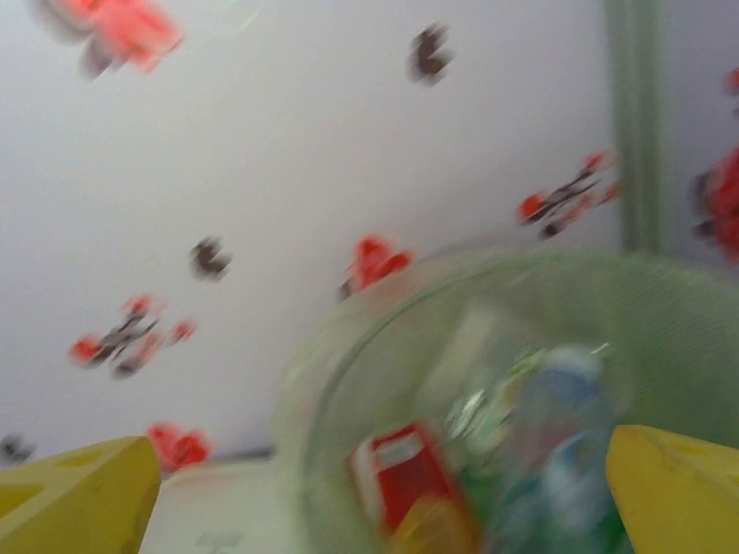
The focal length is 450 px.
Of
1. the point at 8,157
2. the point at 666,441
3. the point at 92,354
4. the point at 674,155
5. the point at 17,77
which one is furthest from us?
the point at 92,354

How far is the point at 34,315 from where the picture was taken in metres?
0.423

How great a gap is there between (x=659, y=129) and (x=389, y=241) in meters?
0.270

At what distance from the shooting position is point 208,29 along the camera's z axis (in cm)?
33.4

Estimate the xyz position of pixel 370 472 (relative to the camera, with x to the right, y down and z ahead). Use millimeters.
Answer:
(-2, 115, 264)

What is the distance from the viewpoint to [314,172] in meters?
0.404

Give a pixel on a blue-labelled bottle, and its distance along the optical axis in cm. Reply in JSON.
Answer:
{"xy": [554, 427], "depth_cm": 27.9}

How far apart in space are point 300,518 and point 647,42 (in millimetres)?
440

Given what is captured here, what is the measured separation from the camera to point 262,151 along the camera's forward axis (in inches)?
15.24

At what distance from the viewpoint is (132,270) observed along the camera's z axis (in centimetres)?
42.0

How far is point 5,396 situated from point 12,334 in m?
0.083

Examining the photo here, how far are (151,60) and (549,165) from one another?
362 millimetres

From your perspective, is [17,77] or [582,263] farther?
[17,77]

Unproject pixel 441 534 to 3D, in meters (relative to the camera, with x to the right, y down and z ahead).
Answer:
(0.037, 0.139, 0.241)

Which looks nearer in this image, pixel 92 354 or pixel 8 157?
pixel 8 157

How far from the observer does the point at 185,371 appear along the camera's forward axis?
488mm

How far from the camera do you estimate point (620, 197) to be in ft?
1.555

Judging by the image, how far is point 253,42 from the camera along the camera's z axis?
13.53 inches
